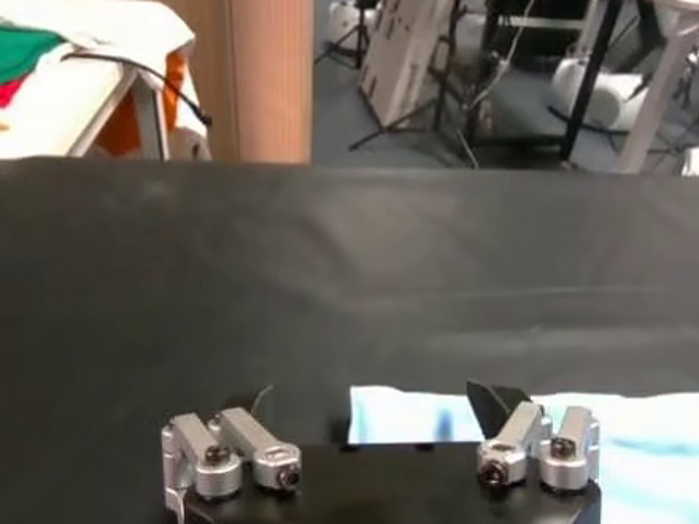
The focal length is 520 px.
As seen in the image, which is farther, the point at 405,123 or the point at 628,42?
the point at 628,42

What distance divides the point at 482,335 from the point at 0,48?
1.745 ft

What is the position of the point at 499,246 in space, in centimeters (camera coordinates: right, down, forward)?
(10.2, -1.0, 35.4)

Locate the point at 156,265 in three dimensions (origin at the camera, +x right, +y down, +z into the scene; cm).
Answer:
(-11.6, 0.2, 31.4)

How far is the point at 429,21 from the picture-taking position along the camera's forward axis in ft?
6.961

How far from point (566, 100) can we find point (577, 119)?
559mm

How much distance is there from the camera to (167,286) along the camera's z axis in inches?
11.82

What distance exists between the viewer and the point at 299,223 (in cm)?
36.0

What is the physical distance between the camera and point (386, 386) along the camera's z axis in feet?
0.827

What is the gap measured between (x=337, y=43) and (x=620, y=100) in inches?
63.65

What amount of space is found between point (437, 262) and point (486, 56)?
1.903 meters

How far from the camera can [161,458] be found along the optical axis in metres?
0.216

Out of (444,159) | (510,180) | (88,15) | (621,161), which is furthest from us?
(444,159)

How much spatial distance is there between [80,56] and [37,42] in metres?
0.061

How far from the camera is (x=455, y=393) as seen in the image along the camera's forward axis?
253 mm

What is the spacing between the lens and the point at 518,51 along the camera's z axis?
349.4 cm

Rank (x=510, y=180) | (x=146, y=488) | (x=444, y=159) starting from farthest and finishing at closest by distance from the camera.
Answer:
(x=444, y=159), (x=510, y=180), (x=146, y=488)

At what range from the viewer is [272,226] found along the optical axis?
1.161 ft

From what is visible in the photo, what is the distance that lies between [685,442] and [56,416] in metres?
0.281

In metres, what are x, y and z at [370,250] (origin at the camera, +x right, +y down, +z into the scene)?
(0.014, -0.008, 0.340)

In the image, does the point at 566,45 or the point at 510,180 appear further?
the point at 566,45

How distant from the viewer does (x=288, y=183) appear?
0.401m
